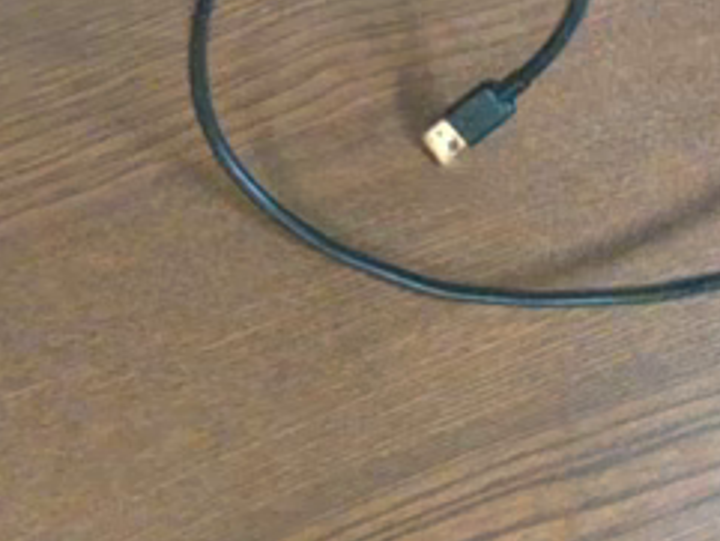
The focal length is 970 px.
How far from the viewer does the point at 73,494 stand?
30.8 cm

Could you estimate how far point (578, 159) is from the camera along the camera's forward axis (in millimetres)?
350

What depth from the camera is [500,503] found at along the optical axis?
32.1cm

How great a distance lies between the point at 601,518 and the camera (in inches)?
12.70

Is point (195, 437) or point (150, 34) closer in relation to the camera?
point (195, 437)

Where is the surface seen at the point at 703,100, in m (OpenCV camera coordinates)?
(0.119, -0.060, 0.359)

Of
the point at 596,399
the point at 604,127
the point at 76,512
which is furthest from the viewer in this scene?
the point at 604,127

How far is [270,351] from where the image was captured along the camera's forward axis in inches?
12.79

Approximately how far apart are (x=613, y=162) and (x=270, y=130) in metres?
0.120

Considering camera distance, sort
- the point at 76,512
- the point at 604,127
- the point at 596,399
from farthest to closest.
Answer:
the point at 604,127
the point at 596,399
the point at 76,512

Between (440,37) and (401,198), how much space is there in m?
0.063

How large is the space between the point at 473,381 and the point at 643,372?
0.184 feet

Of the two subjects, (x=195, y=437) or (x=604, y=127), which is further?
(x=604, y=127)

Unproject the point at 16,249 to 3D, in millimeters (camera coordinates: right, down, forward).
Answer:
(-120, -7, 325)

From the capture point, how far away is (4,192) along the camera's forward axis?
329 mm

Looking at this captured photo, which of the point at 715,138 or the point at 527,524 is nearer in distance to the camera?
the point at 527,524

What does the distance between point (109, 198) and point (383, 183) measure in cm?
9.6

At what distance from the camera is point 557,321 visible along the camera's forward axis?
33.6cm

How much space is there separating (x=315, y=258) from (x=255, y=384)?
4.8cm

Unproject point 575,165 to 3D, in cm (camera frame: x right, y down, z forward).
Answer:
(7.3, -3.6, 34.9)

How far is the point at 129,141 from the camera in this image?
0.338 meters

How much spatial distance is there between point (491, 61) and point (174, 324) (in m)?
0.147

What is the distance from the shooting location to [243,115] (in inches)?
13.51
